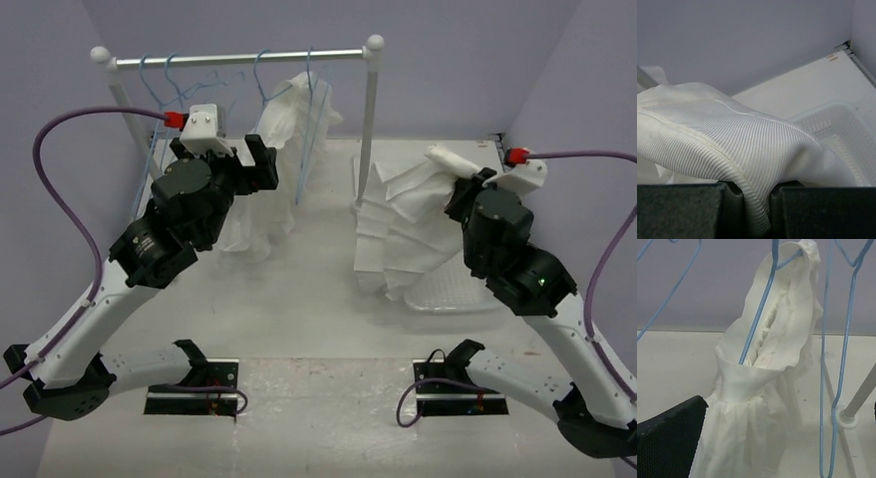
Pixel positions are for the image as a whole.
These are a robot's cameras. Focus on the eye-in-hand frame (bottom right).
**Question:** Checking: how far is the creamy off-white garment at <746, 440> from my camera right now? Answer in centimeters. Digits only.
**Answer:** 27.1

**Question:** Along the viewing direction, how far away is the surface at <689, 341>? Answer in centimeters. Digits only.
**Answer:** 73.4

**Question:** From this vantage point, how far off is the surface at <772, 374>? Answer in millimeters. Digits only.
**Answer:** 264

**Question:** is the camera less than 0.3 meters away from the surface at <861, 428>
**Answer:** no

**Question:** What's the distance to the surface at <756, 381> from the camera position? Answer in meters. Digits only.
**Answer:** 0.254

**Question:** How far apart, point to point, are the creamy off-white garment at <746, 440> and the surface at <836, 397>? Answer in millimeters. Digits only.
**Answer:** 414

